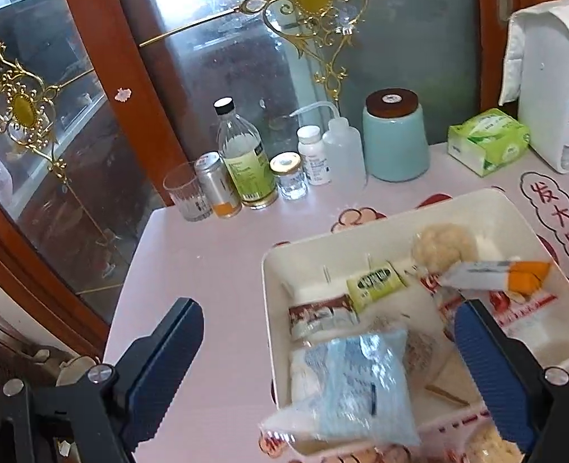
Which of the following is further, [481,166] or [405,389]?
[481,166]

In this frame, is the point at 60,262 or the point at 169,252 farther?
the point at 60,262

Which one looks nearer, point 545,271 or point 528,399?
point 528,399

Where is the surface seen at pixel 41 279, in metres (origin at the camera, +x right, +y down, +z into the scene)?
(-0.821, 0.172, 0.945)

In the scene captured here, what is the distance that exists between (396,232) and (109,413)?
1.292 feet

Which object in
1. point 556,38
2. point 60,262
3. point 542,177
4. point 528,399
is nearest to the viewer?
point 528,399

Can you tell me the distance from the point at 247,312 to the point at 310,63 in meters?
0.412

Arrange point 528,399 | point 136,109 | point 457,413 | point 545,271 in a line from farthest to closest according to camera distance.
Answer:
1. point 136,109
2. point 545,271
3. point 457,413
4. point 528,399

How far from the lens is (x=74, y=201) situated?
0.756m

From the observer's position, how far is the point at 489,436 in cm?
24.4

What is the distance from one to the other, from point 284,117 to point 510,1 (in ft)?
1.607

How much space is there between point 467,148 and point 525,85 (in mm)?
170

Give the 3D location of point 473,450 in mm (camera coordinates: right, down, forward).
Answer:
(175, 220, 250)

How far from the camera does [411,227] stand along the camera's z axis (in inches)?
16.10

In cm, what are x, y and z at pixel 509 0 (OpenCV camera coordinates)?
(39.5, -41.7, 41.9)

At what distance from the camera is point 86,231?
0.829 meters

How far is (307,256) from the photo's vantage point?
1.404 ft

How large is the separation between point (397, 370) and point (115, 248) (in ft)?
2.719

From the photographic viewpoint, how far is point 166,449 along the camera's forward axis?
0.352 m

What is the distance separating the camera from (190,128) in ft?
2.009

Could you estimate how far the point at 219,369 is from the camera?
0.419m

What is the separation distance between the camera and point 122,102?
541 mm

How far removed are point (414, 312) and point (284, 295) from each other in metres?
0.164
